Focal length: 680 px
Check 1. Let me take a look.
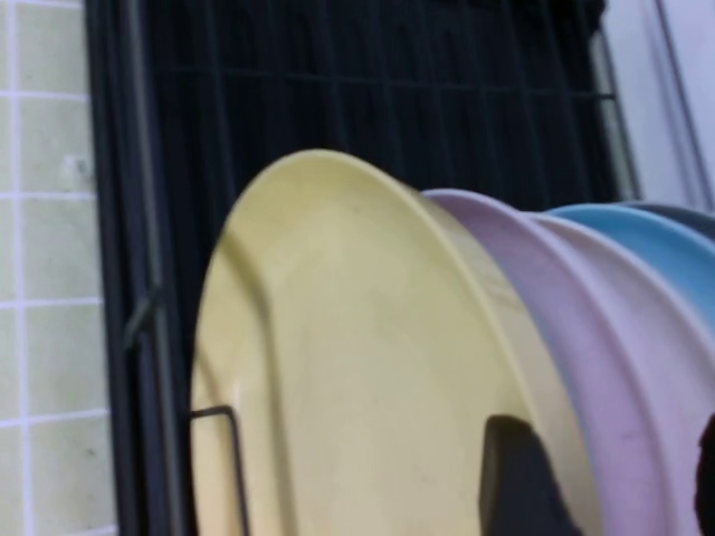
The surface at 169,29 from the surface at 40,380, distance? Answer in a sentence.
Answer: The distance from the surface at 169,29 to the surface at 40,380 is 18.8 centimetres.
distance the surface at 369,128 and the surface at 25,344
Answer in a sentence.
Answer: The distance from the surface at 369,128 to the surface at 25,344 is 20.9 centimetres.
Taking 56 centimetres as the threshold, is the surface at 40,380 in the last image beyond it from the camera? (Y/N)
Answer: N
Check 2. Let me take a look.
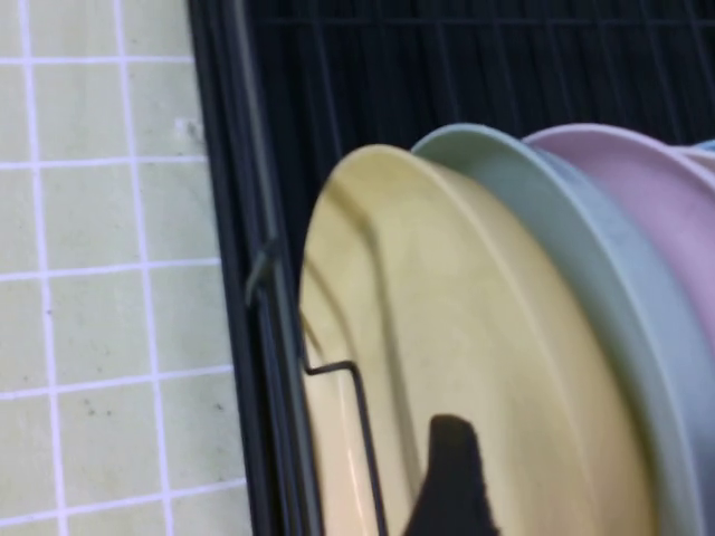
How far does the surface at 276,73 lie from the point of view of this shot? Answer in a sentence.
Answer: The camera sees the surface at 276,73 at a depth of 34.0 centimetres.
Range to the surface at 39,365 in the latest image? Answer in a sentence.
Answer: The scene depth at the surface at 39,365 in the latest image is 30.4 centimetres.
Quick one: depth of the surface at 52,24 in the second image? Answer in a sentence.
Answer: From where the picture was taken, the surface at 52,24 in the second image is about 33.6 centimetres away.
